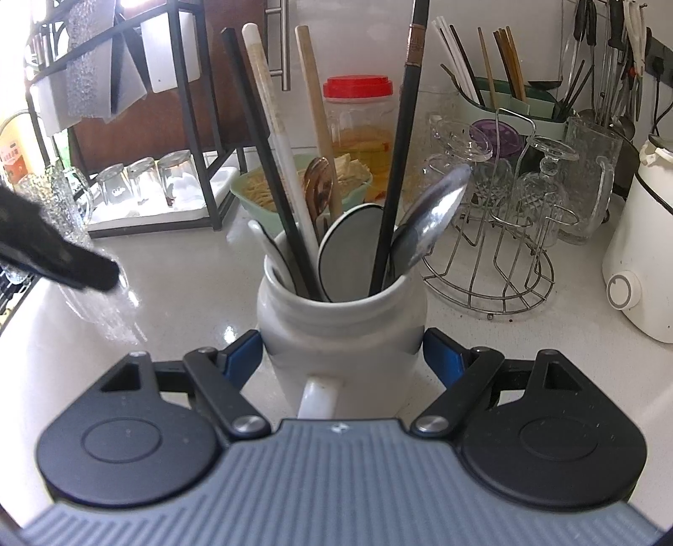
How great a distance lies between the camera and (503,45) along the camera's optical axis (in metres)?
0.29

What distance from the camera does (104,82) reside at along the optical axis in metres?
0.26

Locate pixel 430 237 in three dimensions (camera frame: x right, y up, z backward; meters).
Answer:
(0.031, 0.007, -0.106)

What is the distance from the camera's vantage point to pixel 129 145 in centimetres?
39.1

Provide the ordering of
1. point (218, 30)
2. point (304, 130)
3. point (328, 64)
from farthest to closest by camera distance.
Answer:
point (304, 130) → point (328, 64) → point (218, 30)

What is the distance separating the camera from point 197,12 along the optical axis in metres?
0.26

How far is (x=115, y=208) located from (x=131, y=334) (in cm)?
29.6

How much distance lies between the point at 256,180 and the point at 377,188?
164 millimetres

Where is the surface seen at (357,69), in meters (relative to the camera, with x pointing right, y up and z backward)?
(0.025, 0.279, -0.400)

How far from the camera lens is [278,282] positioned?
0.362 feet

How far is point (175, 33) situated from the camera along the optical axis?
23.0cm

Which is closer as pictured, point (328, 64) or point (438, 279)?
point (438, 279)

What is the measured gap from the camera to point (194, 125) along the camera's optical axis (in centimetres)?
30.5

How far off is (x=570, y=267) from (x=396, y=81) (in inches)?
13.85

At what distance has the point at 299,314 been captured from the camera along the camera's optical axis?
0.346 ft

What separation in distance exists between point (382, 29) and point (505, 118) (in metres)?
0.22

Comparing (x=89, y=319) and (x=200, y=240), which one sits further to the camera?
(x=200, y=240)

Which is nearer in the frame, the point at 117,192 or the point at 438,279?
the point at 438,279

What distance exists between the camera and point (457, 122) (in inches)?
13.53

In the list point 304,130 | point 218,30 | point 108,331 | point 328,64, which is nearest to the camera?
point 108,331

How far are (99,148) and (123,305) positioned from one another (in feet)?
1.01

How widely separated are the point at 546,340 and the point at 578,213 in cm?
15.7

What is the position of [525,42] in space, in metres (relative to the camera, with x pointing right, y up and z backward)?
(0.291, 0.342, -0.337)
